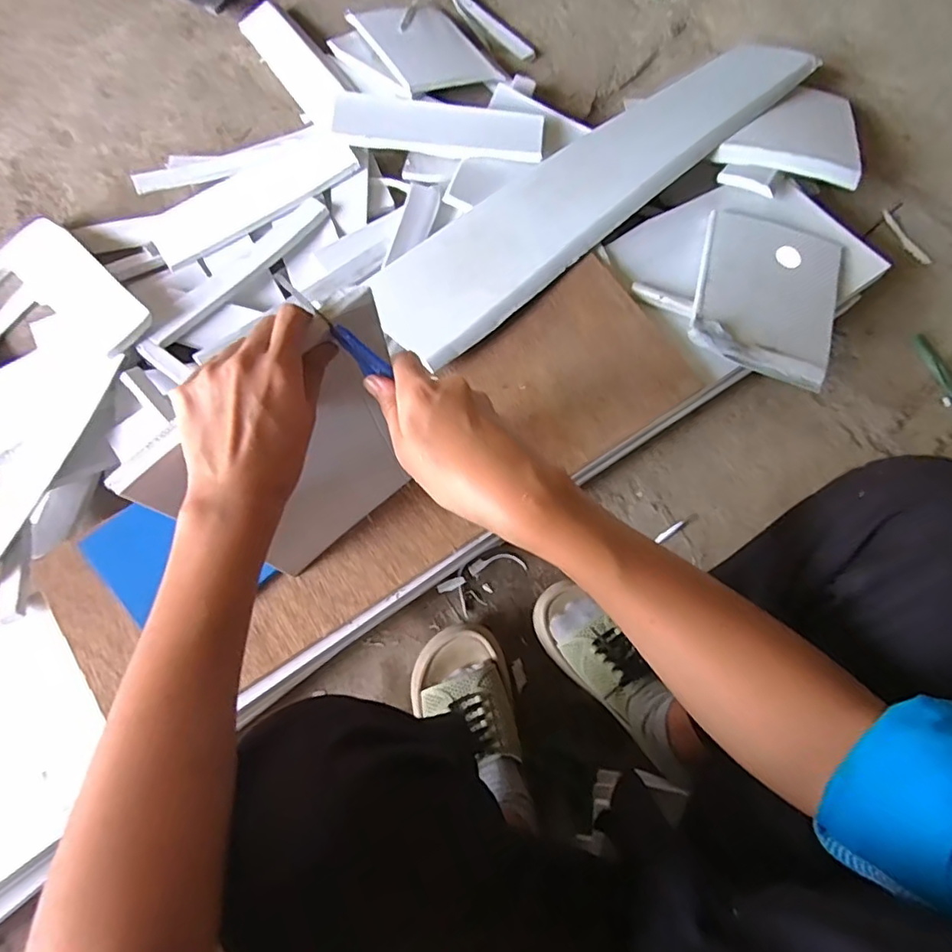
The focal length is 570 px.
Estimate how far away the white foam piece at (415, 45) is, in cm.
85.1
